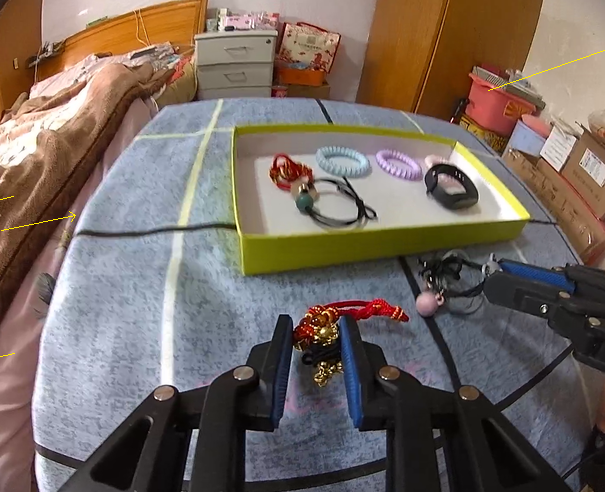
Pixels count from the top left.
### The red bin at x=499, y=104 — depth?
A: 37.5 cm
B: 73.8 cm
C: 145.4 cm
B

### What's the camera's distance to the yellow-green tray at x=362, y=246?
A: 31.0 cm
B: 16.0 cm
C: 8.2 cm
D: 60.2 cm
B

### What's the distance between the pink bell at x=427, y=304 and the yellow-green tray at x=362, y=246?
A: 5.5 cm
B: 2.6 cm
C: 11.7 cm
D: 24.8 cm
A

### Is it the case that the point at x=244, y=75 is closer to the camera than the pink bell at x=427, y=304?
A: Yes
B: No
B

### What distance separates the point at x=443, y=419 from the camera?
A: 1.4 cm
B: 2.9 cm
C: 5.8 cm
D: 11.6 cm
C

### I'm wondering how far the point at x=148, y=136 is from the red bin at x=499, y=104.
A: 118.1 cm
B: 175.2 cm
A

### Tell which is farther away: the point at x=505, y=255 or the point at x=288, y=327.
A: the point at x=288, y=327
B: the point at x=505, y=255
B

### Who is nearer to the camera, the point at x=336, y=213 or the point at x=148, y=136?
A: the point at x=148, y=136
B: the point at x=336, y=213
B

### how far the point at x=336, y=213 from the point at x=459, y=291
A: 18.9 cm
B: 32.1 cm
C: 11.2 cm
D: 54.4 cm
C

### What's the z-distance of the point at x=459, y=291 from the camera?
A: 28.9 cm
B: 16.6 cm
B

